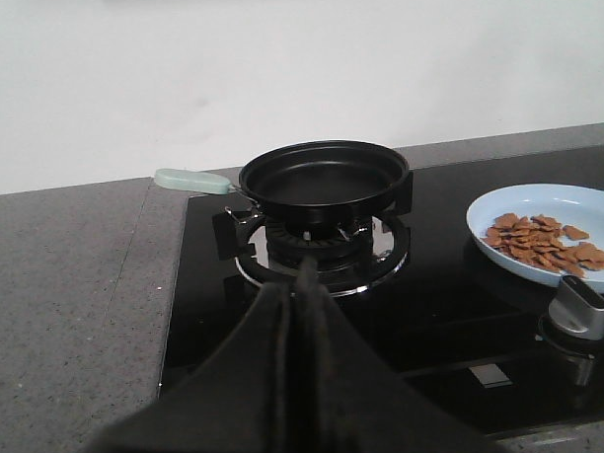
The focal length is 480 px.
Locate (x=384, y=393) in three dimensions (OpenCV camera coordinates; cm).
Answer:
(1.2, 2.4, 7.2)

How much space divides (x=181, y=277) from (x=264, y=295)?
1.268ft

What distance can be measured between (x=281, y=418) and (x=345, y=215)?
0.33 metres

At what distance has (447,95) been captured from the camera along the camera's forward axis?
737mm

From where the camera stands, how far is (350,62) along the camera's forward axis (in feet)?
2.26

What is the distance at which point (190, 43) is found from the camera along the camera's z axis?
0.65 meters

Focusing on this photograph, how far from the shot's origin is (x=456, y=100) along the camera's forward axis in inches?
29.27

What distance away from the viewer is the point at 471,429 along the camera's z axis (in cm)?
6.3

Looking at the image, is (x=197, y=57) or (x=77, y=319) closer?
(x=77, y=319)

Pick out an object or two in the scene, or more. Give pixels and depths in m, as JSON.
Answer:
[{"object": "black frying pan", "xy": [323, 178], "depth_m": 0.526}]

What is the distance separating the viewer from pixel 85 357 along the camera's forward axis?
0.40 m

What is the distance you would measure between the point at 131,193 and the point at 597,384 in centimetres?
57.6

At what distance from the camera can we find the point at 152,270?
19.79 inches

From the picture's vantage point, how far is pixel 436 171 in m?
0.67

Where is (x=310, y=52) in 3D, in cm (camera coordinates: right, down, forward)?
(1.2, -24.4, 67.4)

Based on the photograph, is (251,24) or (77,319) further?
(251,24)

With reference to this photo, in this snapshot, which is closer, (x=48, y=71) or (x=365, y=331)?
(x=365, y=331)

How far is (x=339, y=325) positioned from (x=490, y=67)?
732mm
